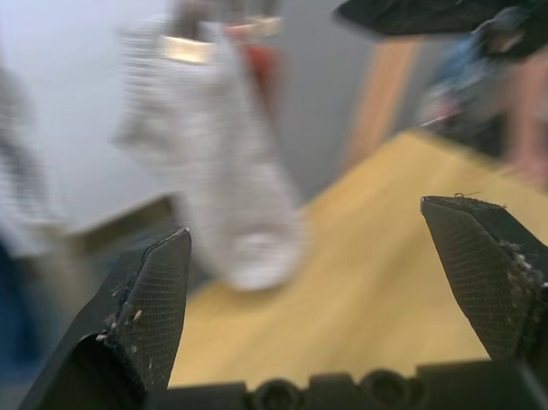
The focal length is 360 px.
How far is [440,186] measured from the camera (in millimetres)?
452

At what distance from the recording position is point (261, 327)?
0.277 metres

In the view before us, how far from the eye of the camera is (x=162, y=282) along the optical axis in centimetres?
8.4

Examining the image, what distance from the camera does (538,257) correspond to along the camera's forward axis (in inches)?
2.55

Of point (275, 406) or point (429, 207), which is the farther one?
point (429, 207)

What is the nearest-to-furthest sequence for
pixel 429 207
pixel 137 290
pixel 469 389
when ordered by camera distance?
pixel 469 389
pixel 137 290
pixel 429 207

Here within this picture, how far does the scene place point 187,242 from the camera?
0.353 feet

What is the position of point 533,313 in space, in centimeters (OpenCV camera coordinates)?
(4.6, 1.9, 6.2)

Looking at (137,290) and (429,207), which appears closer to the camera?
(137,290)

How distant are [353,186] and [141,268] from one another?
0.368 metres

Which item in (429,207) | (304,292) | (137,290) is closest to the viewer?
(137,290)

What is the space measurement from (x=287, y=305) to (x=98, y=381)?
24.1 cm

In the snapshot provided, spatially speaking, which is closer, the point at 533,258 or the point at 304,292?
the point at 533,258

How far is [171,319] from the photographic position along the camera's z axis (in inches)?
3.39

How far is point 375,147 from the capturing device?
1.654 ft

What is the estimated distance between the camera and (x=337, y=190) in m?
0.410

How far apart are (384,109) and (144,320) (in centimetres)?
47.4

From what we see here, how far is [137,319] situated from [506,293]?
7.1 centimetres

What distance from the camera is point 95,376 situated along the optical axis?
6.3 centimetres

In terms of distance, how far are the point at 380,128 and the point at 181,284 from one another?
18.16 inches

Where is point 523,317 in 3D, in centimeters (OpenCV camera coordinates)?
(4.5, 2.1, 6.4)

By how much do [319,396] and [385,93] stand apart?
46.8cm

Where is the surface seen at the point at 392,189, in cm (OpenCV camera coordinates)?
(14.2, -1.9, 42.8)
